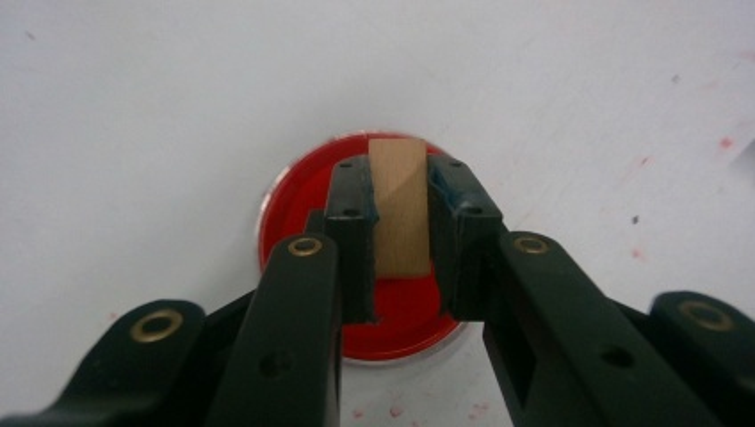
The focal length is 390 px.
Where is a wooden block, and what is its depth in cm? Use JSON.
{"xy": [397, 155], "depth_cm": 10.6}
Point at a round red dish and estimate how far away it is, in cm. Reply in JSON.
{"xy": [410, 328], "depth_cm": 12.2}
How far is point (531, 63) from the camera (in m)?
0.160
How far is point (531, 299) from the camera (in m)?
0.064
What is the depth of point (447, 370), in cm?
13.1
